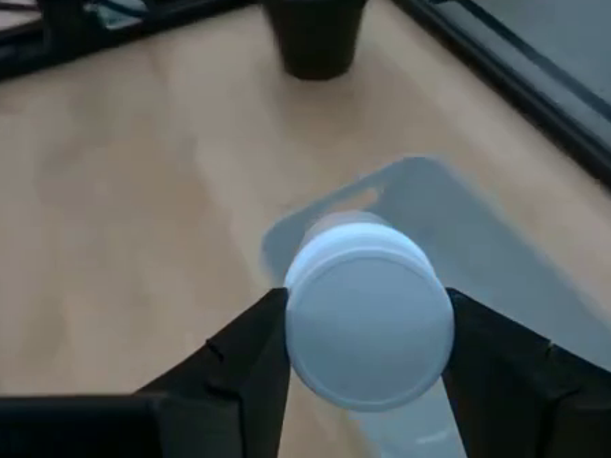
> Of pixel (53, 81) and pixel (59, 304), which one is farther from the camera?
pixel (53, 81)
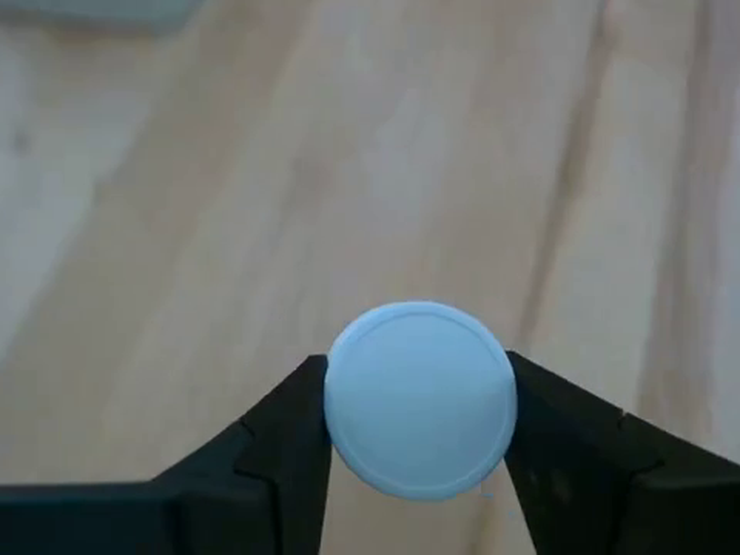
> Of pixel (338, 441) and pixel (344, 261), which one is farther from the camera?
pixel (344, 261)
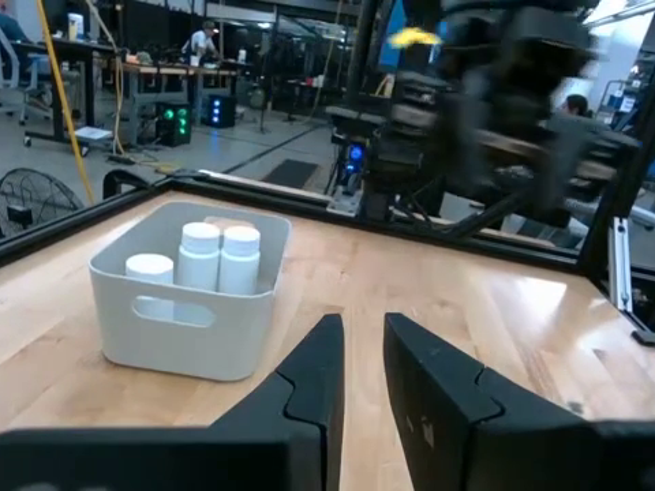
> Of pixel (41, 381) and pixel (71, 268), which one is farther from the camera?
pixel (71, 268)
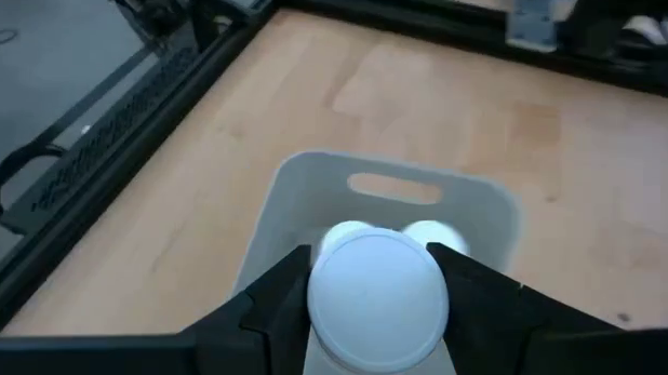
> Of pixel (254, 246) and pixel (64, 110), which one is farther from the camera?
pixel (64, 110)
